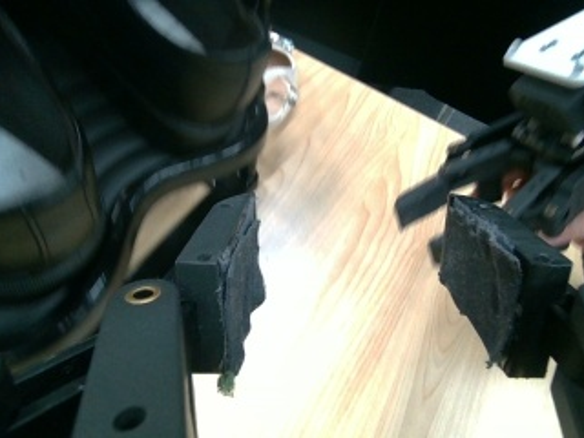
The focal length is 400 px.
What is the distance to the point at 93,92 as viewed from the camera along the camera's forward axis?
276 millimetres

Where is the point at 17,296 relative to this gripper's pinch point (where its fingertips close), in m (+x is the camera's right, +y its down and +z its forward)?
(-0.147, 0.035, 0.085)

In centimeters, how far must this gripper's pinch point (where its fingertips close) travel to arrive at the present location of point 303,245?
27.2

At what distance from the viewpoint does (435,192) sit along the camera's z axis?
0.259 m

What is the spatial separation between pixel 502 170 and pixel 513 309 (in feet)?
0.722

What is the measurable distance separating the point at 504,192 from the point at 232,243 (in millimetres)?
256

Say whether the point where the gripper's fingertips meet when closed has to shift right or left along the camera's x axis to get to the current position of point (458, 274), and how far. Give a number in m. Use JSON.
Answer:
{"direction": "right", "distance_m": 0.026}

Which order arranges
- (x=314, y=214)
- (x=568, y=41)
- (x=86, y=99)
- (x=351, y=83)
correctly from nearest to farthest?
(x=568, y=41) < (x=86, y=99) < (x=314, y=214) < (x=351, y=83)

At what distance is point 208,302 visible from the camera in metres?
0.075

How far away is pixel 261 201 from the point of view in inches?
15.90

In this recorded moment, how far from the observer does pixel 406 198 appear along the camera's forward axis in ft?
0.840

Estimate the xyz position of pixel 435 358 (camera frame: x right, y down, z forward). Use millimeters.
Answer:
(124, 121, 336)

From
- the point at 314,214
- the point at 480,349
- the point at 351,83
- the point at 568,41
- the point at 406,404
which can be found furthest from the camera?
the point at 351,83

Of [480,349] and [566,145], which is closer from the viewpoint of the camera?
[566,145]

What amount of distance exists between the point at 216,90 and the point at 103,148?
83 mm

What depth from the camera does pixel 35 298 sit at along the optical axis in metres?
0.202

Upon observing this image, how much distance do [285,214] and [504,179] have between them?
20.4cm

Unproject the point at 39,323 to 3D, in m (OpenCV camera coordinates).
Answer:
(-0.125, 0.052, 0.201)

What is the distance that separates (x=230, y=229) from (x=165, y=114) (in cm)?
19.8

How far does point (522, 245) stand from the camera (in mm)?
74

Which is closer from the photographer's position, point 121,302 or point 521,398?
point 121,302

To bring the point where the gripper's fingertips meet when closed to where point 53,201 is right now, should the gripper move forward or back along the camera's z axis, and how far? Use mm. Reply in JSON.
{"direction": "forward", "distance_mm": 74}

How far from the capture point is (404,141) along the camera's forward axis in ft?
1.634

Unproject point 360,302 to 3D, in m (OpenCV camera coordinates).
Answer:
(0.062, 0.075, 0.356)

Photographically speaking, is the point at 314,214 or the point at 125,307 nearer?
the point at 125,307

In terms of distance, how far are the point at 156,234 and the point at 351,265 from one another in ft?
0.595

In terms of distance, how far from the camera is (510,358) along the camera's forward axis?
0.075 metres
